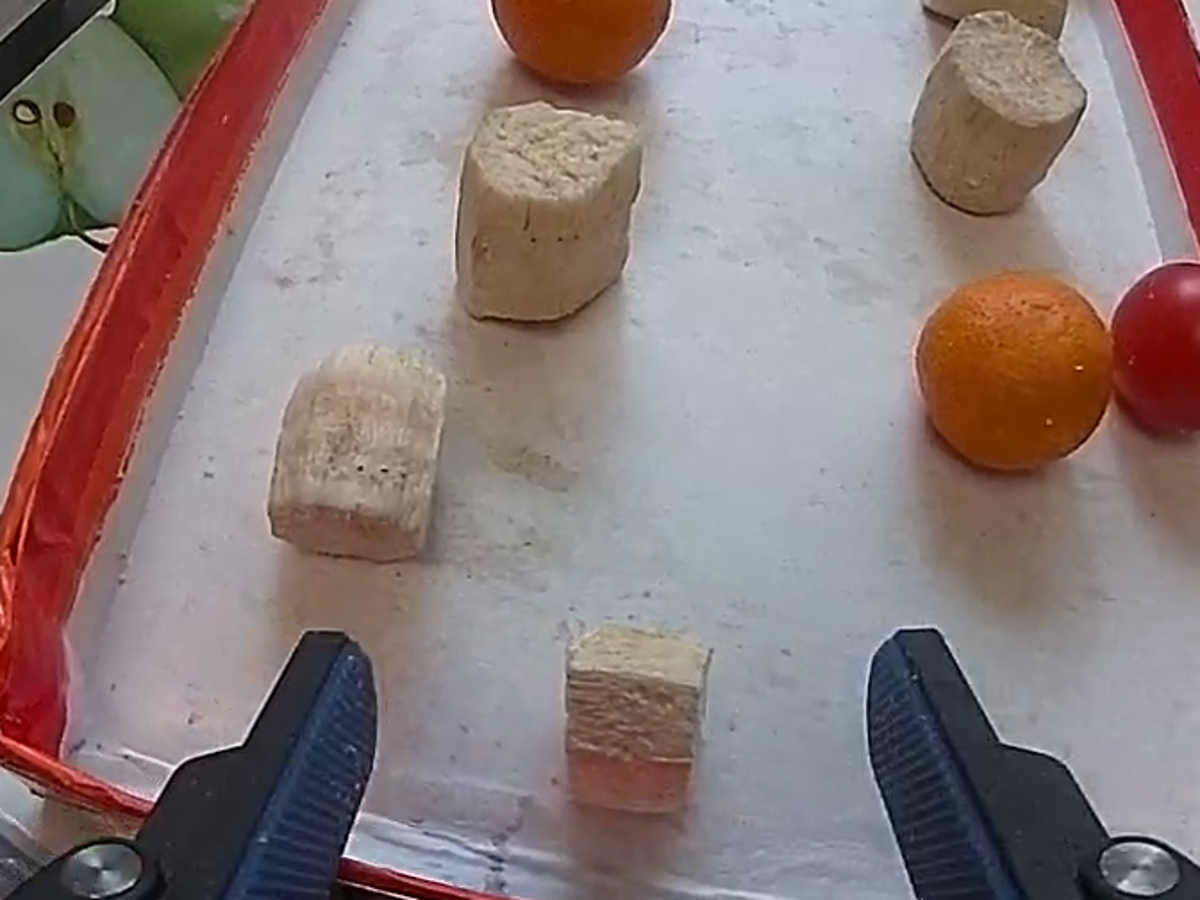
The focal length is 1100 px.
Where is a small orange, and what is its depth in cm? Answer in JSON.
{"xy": [1015, 354], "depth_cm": 17.2}
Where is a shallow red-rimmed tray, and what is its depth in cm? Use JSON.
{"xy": [320, 136], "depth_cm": 21.0}
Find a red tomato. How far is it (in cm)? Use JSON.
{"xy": [1184, 331], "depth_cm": 18.6}
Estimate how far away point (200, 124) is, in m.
0.170
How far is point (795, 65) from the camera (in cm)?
24.5
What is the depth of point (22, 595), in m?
0.126
